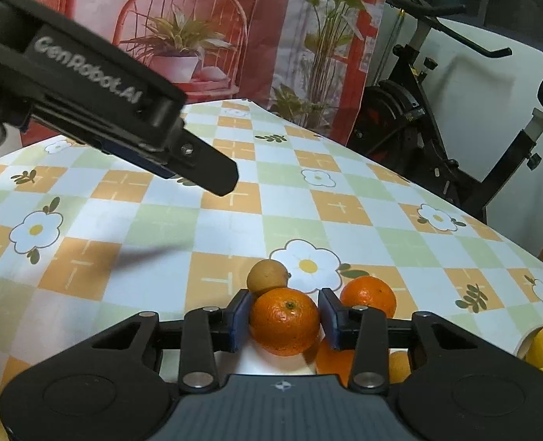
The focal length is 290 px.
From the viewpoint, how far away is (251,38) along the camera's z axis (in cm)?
75.1

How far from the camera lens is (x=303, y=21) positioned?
2.505 feet

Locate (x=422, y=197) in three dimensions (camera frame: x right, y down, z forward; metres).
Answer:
(0.193, -0.030, 0.339)

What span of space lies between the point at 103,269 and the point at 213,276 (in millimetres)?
72

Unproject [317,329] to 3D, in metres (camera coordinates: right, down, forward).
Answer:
(0.020, 0.048, 0.122)

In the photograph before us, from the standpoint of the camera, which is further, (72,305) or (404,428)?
(72,305)

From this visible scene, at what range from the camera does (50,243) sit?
168 mm

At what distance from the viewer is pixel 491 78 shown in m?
0.803

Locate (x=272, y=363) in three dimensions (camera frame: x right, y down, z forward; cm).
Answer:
(0.0, 7.1, 13.4)

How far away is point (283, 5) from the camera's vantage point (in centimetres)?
71.0

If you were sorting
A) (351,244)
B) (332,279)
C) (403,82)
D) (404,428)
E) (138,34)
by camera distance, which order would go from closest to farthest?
(404,428), (332,279), (351,244), (138,34), (403,82)

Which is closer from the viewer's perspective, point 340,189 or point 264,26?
point 340,189

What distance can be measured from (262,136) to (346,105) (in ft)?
2.476

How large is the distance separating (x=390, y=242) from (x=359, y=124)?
103.7 cm

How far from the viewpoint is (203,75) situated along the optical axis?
770 mm

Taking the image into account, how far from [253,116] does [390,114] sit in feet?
2.431

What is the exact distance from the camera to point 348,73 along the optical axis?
3.059 ft

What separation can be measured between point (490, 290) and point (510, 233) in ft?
3.083

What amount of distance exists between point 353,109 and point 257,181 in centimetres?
90.3

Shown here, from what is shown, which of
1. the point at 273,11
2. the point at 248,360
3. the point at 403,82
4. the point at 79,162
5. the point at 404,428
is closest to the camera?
the point at 404,428

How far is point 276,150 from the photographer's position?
0.356m

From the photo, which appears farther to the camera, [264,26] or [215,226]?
[264,26]

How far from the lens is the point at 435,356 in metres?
0.059
